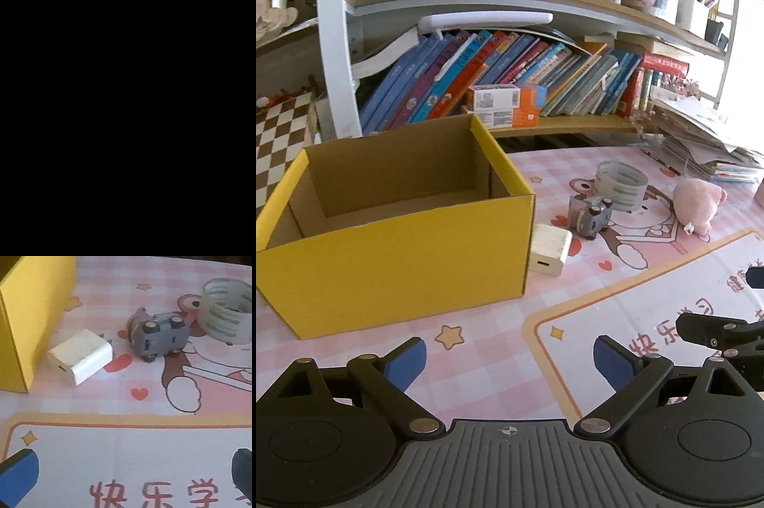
What is the depth value of the grey toy car at (159, 339), in centimeters? Use a full sentence.
=> The depth at the grey toy car at (159, 339) is 32.2 cm.
Let me know the depth of the spot at pixel (168, 464). (in centimeters) Use a full sentence.
=> From where the picture was taken, the spot at pixel (168, 464) is about 25.4 cm away.
How much distance lies between the white charger block at (81, 356) and the spot at pixel (202, 462), point to point, in centimeters? Use a full sentence.
=> Measured point to point, the white charger block at (81, 356) and the spot at pixel (202, 462) are 14.8 cm apart.
How far does the camera sit from the white charger block at (81, 356), in centimeters? Use a full sentence.
=> The depth at the white charger block at (81, 356) is 30.0 cm.
